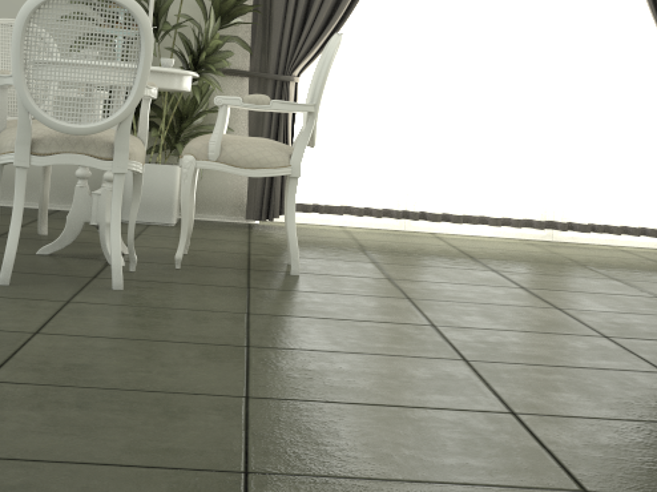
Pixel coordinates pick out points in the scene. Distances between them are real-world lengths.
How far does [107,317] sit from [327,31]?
3.88m

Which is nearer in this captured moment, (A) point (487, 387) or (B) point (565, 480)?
(B) point (565, 480)

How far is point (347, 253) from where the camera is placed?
6132 millimetres

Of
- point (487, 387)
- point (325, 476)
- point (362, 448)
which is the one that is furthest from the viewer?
point (487, 387)

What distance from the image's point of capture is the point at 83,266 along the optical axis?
4.80 m

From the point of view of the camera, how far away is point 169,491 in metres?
2.02

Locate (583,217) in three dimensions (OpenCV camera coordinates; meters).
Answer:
(1.64, -0.19, 7.59)

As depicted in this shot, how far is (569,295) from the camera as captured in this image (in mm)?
5061

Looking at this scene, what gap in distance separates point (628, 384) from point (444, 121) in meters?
4.40

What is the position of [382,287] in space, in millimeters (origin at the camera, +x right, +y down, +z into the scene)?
(220, 166, 4851)

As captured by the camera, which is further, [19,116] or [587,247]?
[587,247]

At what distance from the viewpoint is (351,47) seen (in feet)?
24.4

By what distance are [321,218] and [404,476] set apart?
222 inches

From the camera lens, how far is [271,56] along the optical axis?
23.6 ft

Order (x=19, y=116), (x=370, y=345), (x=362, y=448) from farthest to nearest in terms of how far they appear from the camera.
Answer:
(x=19, y=116)
(x=370, y=345)
(x=362, y=448)

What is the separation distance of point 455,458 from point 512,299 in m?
2.49

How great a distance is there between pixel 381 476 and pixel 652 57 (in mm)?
5919

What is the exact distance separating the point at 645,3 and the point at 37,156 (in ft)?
15.7

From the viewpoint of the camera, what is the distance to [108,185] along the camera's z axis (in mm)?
5001

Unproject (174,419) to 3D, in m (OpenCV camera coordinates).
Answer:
(-0.32, 0.35, 2.49)

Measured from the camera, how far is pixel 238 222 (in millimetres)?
7520

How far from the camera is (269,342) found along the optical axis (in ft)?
11.3
